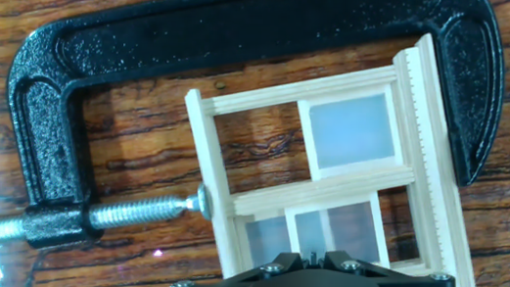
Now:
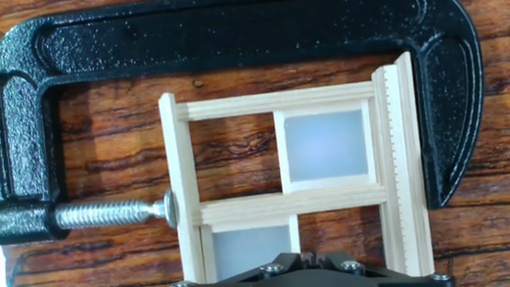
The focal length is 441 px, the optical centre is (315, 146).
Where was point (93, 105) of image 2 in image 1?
[115, 105]
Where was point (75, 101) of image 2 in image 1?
[96, 100]
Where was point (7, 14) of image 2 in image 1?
[27, 11]
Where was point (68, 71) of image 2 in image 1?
[90, 73]
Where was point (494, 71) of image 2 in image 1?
out of view
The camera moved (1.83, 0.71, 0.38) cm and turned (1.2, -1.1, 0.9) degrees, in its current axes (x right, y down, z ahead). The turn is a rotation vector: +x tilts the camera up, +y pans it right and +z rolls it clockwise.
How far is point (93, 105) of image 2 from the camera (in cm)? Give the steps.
Match in image 1: (115, 105)
Lens distortion: small
Corrected for the turn = (115, 105) rotated by (-1.2, 1.1, -0.9) degrees = (125, 118)
Disparity in x = 125 − 93 = 32 px
Pixels from centre = 125 − 315 = -190 px
Depth = (focal length × move right − pixels from centre × move ahead) / disparity = (441 × 1.83 − (-190) × 0.38) / 32 = (807.03 − (-72.2)) / 32 = 879.23 / 32 = 27.5 cm
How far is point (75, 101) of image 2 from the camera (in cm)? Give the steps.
Match in image 1: (96, 100)
Lens distortion: small
Corrected for the turn = (96, 100) rotated by (-1.2, 1.1, -0.9) degrees = (106, 113)
Disparity in x = 106 − 75 = 31 px
Pixels from centre = 106 − 315 = -209 px
Depth = (focal length × move right − pixels from centre × move ahead) / disparity = (441 × 1.83 − (-209) × 0.38) / 31 = (807.03 − (-79.42)) / 31 = 886.45 / 31 = 28.6 cm
